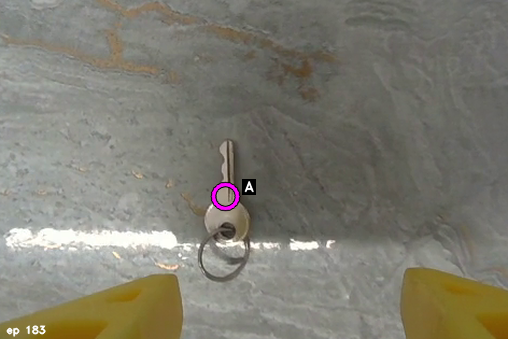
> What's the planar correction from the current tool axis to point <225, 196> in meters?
Left 0.02 metres; up 0.00 metres
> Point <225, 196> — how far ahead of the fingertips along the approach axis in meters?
Approx. 0.03 metres
